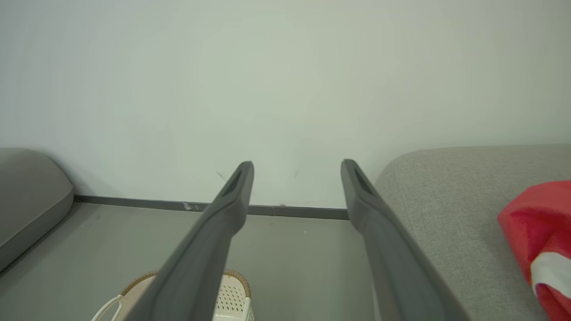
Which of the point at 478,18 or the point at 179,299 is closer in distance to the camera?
the point at 179,299

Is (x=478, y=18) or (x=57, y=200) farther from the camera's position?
(x=57, y=200)

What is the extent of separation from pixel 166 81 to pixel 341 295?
702 millimetres

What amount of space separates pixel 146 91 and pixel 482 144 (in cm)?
84.9

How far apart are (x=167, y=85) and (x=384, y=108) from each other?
1.801 ft

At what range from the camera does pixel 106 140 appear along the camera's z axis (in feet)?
2.487

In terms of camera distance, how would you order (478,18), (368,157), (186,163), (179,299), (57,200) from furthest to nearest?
(57,200), (186,163), (368,157), (478,18), (179,299)

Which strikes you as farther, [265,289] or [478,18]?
[265,289]

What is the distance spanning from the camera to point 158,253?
0.718 meters

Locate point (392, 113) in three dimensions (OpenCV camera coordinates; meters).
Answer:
(0.235, -0.099, 0.492)

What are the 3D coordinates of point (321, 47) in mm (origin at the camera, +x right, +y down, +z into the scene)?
(71, -225, 451)

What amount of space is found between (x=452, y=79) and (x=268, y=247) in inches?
24.67

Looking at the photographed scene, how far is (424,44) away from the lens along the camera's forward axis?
0.406 m

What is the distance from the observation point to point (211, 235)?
0.072m

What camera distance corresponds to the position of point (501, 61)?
0.389 metres

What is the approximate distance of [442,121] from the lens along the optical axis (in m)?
0.477

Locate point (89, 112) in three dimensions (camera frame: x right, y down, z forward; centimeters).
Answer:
(-64.8, -14.7, 70.4)

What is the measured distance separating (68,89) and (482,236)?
104.4cm

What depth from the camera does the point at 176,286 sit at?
0.056 metres

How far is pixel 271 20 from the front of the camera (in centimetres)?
44.5

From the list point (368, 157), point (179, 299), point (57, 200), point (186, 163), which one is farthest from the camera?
point (57, 200)

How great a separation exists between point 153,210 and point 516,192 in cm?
107.2

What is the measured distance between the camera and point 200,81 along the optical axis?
0.556 metres
